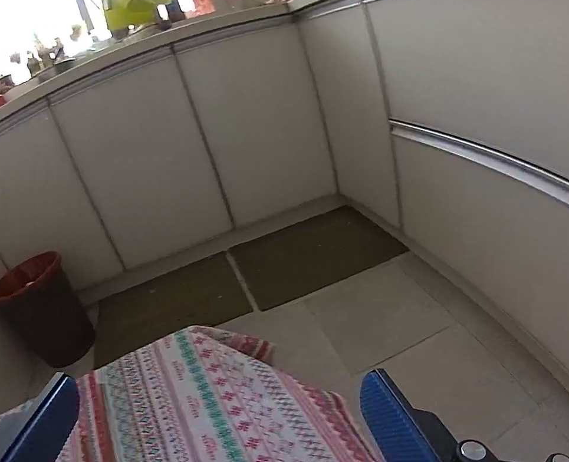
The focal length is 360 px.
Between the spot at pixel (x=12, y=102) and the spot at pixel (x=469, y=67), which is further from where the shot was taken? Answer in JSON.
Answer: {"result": "spot at pixel (x=12, y=102)"}
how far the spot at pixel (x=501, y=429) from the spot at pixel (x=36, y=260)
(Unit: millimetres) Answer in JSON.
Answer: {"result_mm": 1328}
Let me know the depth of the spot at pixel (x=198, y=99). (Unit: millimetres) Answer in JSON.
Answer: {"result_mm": 1045}
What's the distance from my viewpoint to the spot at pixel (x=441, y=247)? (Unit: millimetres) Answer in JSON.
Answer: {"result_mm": 846}
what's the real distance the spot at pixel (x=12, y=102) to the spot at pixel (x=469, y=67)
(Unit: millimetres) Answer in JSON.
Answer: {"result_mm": 1153}
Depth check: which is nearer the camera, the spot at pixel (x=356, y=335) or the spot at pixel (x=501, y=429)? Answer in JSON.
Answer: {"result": "spot at pixel (x=501, y=429)"}
